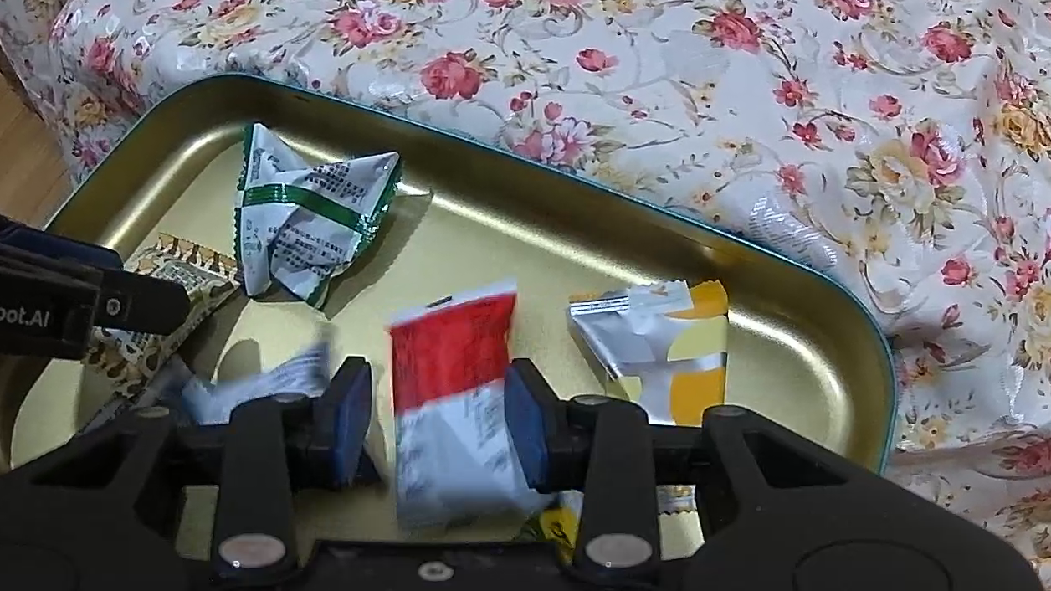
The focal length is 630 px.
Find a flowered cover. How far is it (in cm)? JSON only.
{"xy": [843, 69], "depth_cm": 21.0}
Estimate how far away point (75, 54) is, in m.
0.321
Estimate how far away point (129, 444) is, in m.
0.076
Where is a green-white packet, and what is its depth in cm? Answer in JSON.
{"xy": [305, 219], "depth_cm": 21.8}
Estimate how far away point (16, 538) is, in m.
0.048
